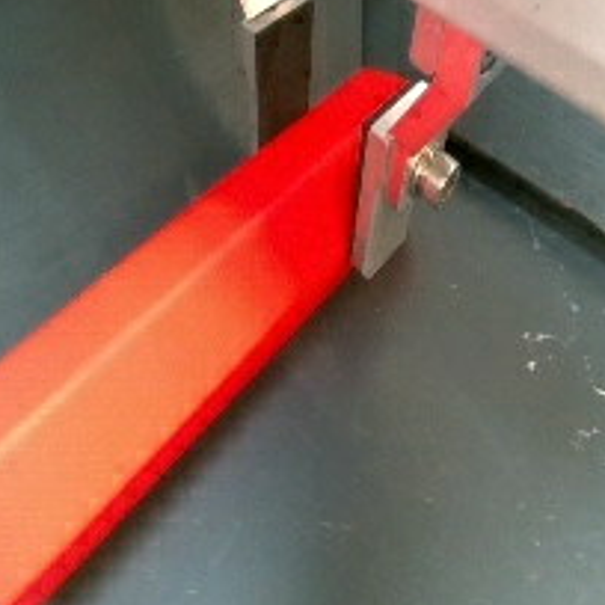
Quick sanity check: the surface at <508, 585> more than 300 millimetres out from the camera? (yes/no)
No
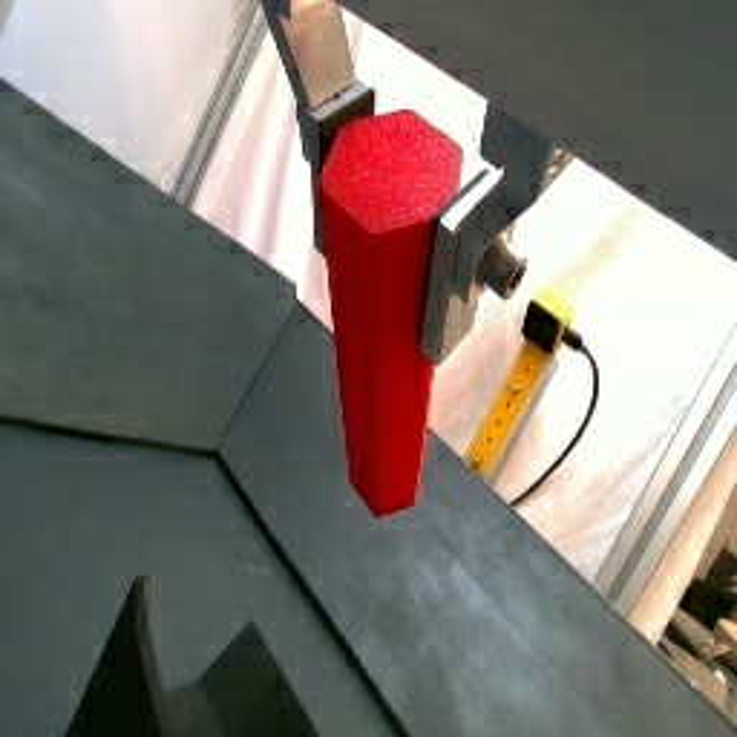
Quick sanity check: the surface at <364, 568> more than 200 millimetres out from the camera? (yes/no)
Yes
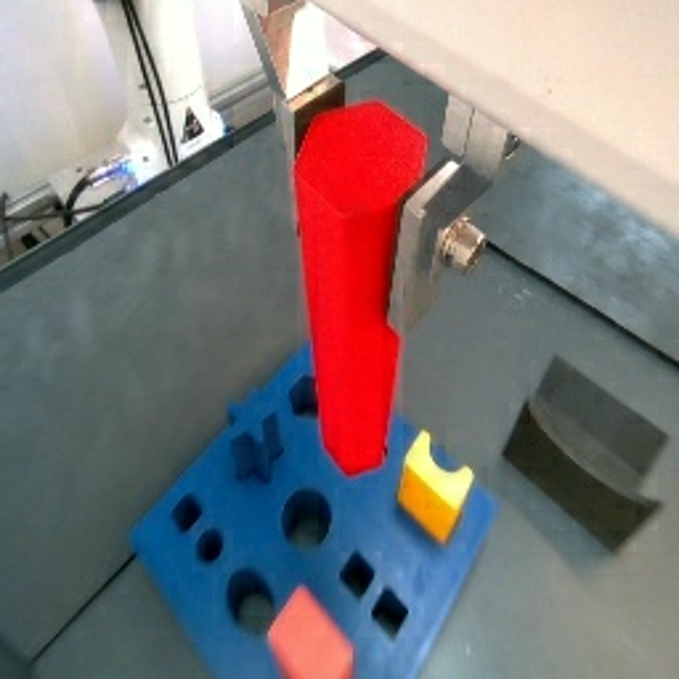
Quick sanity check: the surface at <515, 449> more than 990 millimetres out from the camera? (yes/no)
No
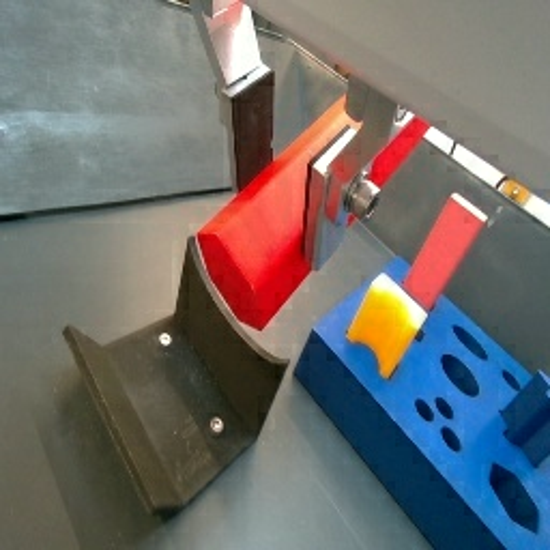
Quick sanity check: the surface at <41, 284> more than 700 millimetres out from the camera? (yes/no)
No
